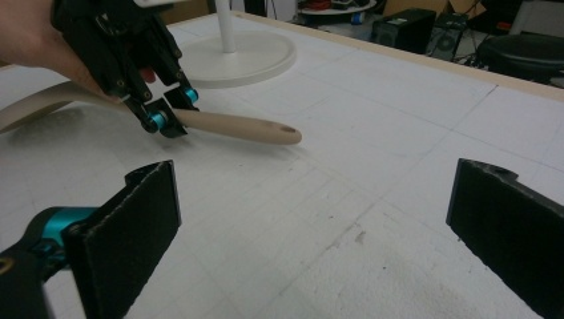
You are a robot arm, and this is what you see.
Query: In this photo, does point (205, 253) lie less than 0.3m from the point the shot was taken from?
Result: Yep
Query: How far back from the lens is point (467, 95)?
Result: Estimated at 0.332m.
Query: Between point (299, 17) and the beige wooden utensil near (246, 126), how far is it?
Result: About 2.891m apart.
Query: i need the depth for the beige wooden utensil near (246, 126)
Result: 0.254m from the camera.
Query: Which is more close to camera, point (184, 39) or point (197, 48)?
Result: Point (197, 48) is in front.
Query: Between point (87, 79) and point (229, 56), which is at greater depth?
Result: Point (229, 56) is more distant.
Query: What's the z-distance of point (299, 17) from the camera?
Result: It's 2.805m away.
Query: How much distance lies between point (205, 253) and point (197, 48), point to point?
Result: They're about 0.381m apart.
